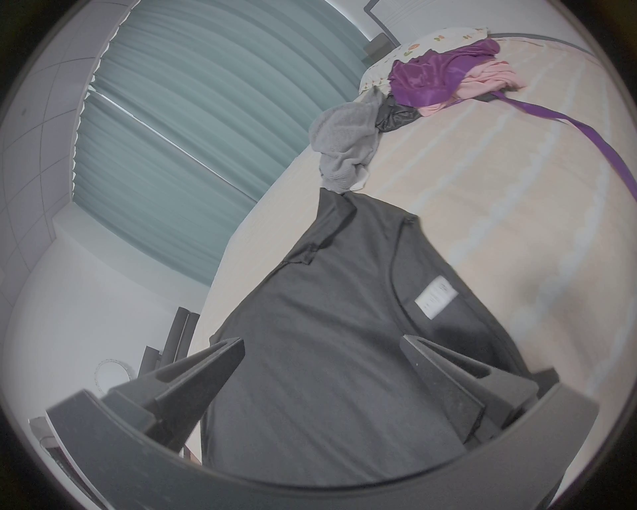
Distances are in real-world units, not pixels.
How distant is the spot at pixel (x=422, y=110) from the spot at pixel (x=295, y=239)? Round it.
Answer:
0.39 m
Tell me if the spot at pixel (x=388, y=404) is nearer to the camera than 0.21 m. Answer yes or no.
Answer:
yes
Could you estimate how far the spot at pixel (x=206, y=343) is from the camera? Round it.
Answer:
0.53 m
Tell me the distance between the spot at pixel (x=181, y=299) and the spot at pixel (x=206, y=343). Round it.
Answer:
1.99 m
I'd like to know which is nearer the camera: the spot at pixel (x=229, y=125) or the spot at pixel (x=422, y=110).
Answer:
the spot at pixel (x=422, y=110)
